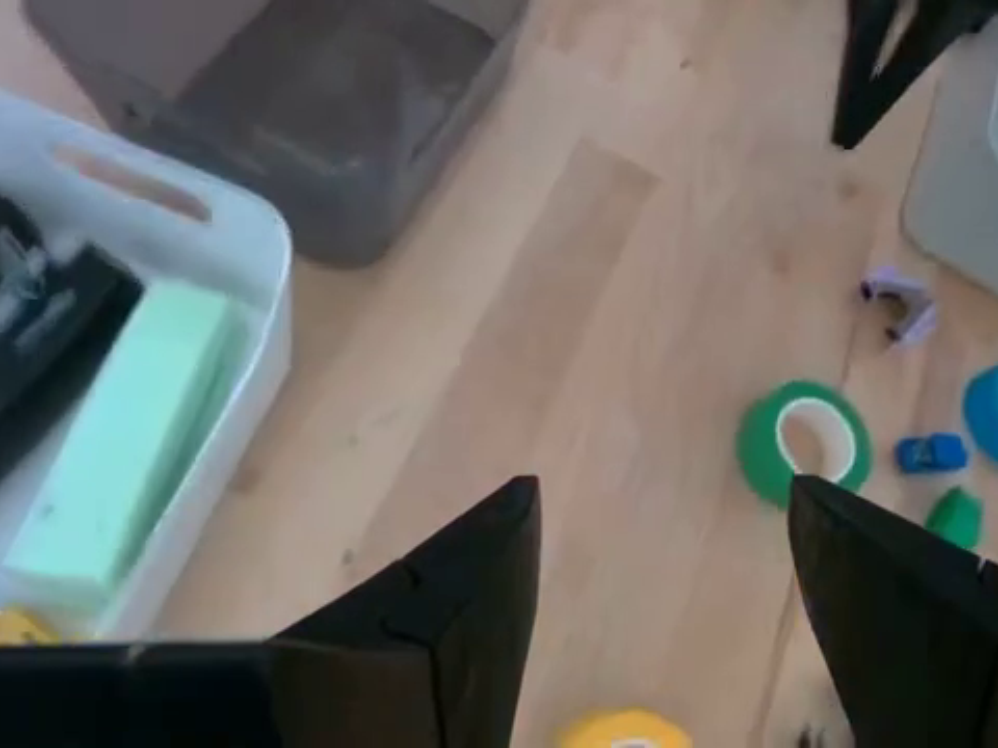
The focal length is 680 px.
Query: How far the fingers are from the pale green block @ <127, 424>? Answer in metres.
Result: 0.200 metres
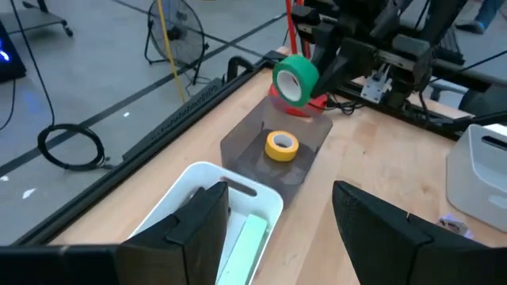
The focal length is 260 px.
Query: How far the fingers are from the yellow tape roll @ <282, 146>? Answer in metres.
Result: 0.390 metres
